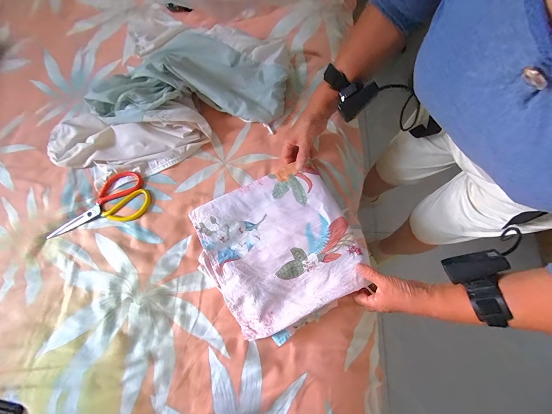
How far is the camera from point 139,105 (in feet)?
1.69

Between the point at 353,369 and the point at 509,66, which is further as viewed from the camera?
the point at 353,369

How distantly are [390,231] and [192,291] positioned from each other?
887 mm

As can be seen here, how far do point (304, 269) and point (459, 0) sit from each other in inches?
16.12

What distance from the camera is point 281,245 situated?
0.49 m

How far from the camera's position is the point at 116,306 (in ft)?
1.55

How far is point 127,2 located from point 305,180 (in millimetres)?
775

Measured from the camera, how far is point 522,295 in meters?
0.30

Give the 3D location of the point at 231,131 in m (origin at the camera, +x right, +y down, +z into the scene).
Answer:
(-0.105, -0.180, 0.580)

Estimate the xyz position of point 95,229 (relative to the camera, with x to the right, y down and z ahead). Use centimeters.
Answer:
(-38.4, 4.8, 51.7)

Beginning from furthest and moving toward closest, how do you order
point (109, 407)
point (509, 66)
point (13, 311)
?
point (13, 311)
point (109, 407)
point (509, 66)

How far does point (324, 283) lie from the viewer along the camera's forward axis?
0.45 metres

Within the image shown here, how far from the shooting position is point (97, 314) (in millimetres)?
466

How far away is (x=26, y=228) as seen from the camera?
0.51 metres

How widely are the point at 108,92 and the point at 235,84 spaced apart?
0.856ft

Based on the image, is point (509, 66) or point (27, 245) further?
point (27, 245)

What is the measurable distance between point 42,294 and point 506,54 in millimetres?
773

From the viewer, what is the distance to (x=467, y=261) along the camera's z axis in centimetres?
34.1

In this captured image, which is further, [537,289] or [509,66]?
[537,289]

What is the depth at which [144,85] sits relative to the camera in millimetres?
513

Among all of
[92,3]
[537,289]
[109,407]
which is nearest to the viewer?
[537,289]

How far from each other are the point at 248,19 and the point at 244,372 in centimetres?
84.7

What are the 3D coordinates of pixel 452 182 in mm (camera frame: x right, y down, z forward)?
(414, -57, 575)
